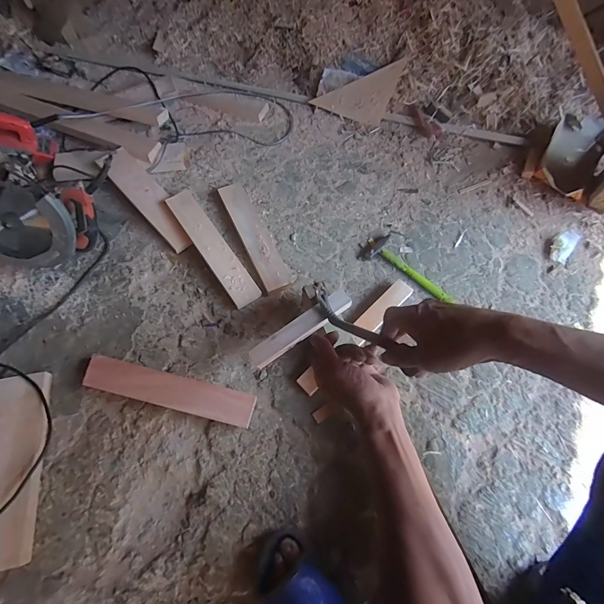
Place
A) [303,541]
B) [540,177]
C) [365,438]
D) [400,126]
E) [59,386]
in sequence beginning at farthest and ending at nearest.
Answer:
1. [400,126]
2. [540,177]
3. [59,386]
4. [303,541]
5. [365,438]

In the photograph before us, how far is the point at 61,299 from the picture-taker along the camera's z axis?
799mm

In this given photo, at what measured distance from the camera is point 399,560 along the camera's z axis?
325 mm

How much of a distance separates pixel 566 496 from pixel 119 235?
3.689 ft

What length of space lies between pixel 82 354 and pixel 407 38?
1.224m

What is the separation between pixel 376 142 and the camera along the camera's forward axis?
1.003m

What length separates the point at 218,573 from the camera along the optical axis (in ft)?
1.969

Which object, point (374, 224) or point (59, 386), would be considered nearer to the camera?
point (59, 386)

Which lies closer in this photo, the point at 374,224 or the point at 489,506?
the point at 489,506

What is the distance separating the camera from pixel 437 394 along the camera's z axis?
72.5 centimetres

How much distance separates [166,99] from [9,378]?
0.873 meters

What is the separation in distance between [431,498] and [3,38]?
177.6cm

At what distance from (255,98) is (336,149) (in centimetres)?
30.4

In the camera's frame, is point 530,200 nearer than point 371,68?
Yes

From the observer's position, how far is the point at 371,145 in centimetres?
100.1

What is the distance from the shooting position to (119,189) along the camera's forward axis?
887mm

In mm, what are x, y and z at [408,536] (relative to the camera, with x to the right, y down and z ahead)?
(102, 226, 332)

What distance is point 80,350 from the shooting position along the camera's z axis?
2.477 ft

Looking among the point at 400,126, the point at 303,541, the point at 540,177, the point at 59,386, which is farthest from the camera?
the point at 400,126

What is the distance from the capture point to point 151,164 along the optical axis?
3.076 ft

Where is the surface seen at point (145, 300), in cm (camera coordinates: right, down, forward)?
(-36.5, -0.3, 80.7)

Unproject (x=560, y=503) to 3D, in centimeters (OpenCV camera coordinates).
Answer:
(48.4, 37.6, 64.6)

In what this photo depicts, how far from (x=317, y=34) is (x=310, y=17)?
0.053 metres
